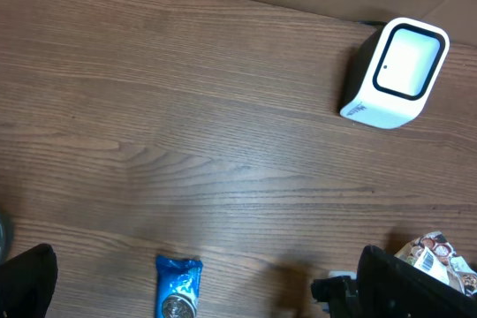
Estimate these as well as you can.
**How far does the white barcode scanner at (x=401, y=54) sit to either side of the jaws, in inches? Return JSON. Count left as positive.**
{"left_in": -9.9}

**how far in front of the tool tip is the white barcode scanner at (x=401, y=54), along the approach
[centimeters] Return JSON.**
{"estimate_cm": 31.2}

